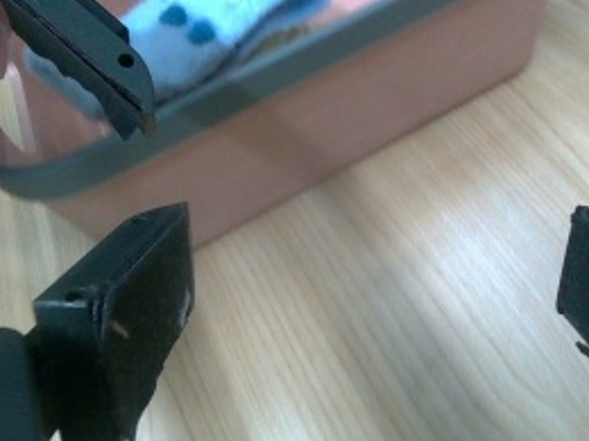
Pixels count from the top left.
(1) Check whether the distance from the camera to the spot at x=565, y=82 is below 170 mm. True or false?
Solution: false
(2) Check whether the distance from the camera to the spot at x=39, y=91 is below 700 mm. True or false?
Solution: true
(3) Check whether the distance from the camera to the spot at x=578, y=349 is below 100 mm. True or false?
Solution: false
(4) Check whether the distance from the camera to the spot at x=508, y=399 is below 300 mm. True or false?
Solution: true
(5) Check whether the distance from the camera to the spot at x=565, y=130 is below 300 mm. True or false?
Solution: true
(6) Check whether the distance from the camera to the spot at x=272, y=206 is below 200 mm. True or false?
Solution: false
